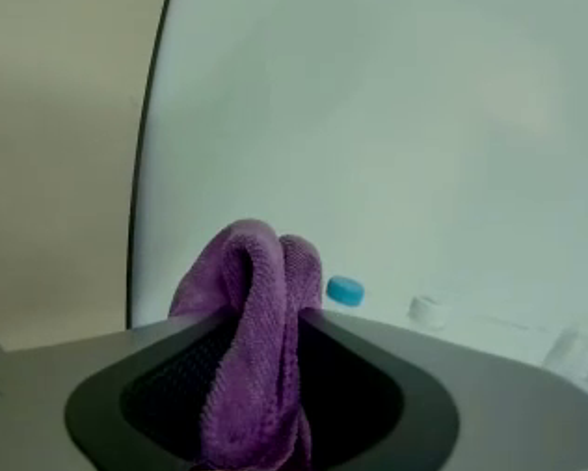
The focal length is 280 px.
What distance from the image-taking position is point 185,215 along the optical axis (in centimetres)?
48.5

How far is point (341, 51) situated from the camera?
376 millimetres

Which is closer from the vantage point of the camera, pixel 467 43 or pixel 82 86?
pixel 467 43

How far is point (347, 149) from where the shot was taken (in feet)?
1.28

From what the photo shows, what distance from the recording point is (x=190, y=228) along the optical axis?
483 mm

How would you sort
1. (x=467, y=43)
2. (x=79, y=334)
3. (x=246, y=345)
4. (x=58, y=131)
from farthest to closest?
(x=79, y=334)
(x=58, y=131)
(x=467, y=43)
(x=246, y=345)

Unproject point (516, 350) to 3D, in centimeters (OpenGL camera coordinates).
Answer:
(30.5, -17.2, -33.7)

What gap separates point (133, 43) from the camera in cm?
43.1

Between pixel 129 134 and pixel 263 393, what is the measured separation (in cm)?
55.1

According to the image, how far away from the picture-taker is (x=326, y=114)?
394 mm

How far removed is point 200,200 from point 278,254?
41.2cm

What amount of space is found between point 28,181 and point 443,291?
24.78 inches

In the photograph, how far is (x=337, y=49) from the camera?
1.240ft

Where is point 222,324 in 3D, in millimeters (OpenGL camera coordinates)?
(-24, -31, -96)

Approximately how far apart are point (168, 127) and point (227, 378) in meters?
0.52

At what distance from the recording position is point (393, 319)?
38.8 cm

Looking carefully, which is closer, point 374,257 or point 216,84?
point 374,257

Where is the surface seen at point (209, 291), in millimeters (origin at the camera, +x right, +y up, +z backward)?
(-34, -23, -113)

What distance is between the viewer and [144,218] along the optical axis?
516mm

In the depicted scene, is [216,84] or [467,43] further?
[216,84]

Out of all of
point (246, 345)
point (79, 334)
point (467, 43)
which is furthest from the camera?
point (79, 334)

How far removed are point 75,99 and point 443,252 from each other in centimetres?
62.7

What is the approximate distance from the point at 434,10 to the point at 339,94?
20.8cm
